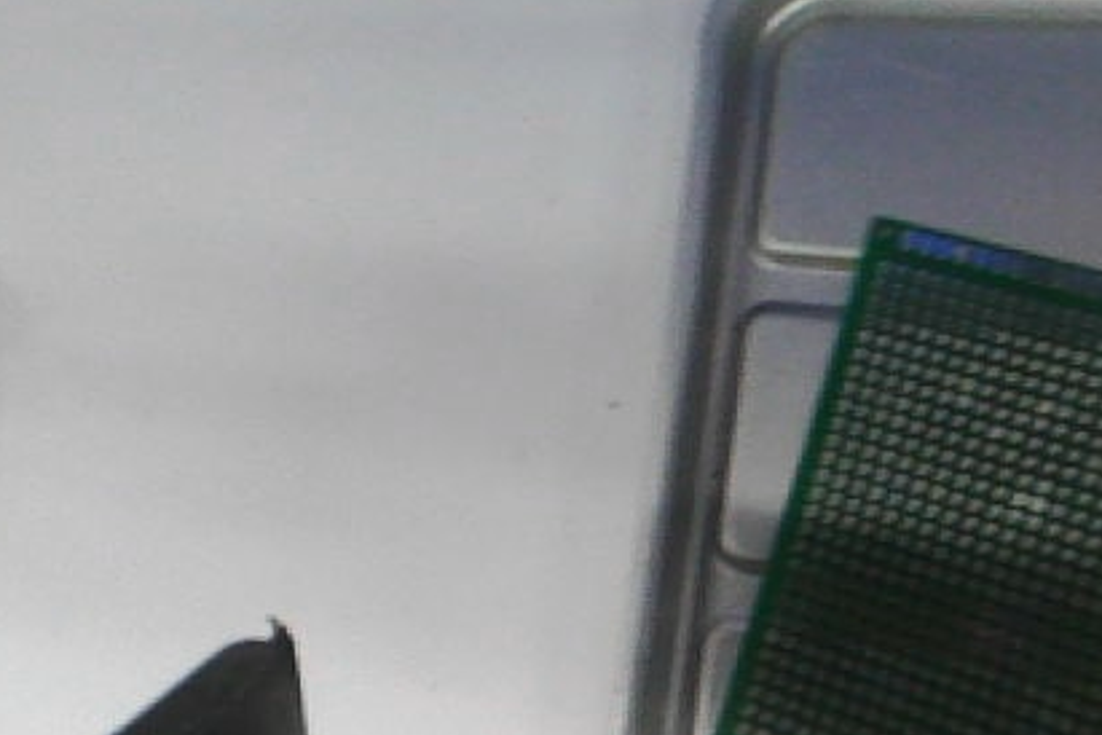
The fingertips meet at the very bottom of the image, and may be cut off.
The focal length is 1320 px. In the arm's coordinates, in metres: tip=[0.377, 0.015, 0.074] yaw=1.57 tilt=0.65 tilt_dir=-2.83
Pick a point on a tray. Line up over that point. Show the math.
Tray: at (725, 229)
Spot straight below the gripper: (825, 714)
Offset right in the picture ≈ -0.011 m
Offset up in the picture ≈ 0.069 m
Picture right, in the arm's axes = (cos(yaw), sin(yaw)) = (cos(1.57), sin(1.57)) = (0.001, 1.000)
Picture up, in the arm's axes = (-sin(yaw), cos(yaw)) = (-1.000, 0.001)
Move = offset right * picture right + offset up * picture up = -0.011 * (0.001, 1.000) + 0.069 * (-1.000, 0.001) = (-0.069, -0.011) m
Target = tip + move = (0.377, 0.015) + (-0.069, -0.011) = (0.308, 0.004) m
Distance to move = sqrt((-0.069)^2 + (-0.011)^2) = 0.070 m
Lined up before the move (within 0.02 m)? 0.070 >= 0.02, so no
